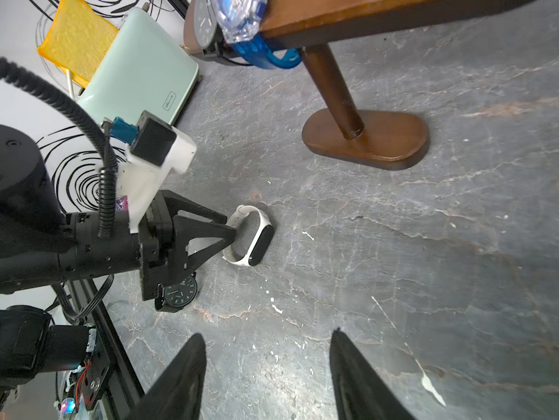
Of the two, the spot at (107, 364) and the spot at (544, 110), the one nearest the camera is the spot at (544, 110).
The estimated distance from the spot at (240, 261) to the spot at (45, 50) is 46.7 cm.
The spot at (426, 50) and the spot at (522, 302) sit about 21.6 cm from each other.
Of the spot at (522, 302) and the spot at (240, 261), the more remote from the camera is the spot at (240, 261).
